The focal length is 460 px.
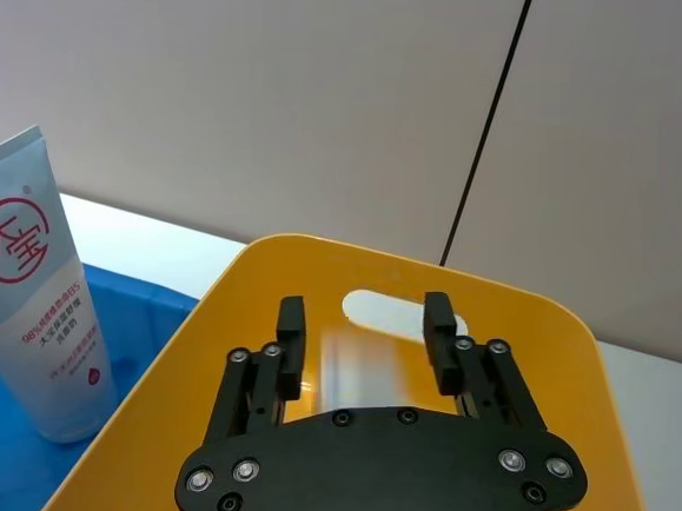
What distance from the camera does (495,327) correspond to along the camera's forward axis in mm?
226

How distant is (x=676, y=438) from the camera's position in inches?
12.14

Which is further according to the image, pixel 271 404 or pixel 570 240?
pixel 570 240

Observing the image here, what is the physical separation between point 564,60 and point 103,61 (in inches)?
13.89

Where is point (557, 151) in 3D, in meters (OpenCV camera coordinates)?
(0.156, -0.075, 0.328)

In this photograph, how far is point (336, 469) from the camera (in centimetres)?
10.5

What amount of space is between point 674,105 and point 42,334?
38.9 cm

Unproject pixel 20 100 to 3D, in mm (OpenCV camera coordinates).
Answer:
(-293, -142, 426)

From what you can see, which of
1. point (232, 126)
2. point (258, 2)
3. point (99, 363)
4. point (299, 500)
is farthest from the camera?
point (232, 126)

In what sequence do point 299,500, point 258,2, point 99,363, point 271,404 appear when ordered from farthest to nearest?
point 258,2 → point 99,363 → point 271,404 → point 299,500

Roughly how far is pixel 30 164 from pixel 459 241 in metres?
0.307

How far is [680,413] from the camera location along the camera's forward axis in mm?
326

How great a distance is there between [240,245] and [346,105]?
17.7 centimetres

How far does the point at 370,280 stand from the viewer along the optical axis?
0.749 ft

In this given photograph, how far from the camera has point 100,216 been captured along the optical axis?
1.526 feet

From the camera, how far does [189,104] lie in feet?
1.262

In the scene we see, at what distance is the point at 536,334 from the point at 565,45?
19.3 cm

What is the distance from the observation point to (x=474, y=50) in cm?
30.5

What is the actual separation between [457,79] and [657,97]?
12.8cm

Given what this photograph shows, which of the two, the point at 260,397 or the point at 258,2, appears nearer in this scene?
the point at 260,397

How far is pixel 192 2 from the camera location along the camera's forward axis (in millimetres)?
334

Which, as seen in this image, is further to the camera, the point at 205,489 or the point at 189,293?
the point at 189,293

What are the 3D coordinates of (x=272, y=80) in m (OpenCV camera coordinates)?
(-0.052, -0.133, 0.353)
